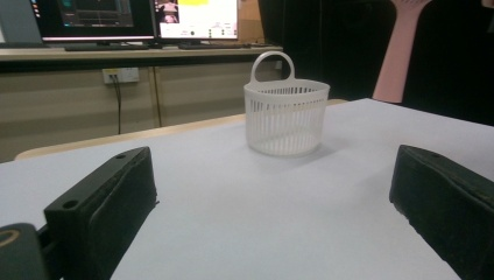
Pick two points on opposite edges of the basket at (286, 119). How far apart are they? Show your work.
Actual size ≈ 11.7 cm
Edge pixels: (244, 99), (324, 110)
Size in pixels = √((324 - 244)² + (110 - 99)²) = 81 px
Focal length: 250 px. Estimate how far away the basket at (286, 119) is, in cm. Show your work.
Distance from the camera = focal length · actual size / size in pixels = 250 · 11.7 / 81 = 36.1 cm
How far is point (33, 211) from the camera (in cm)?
25.1
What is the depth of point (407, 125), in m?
0.504
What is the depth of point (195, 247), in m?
0.214
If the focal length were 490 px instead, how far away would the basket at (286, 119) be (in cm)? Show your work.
Distance from the camera = focal length · actual size / size in pixels = 490 · 11.7 / 81 = 70.8 cm
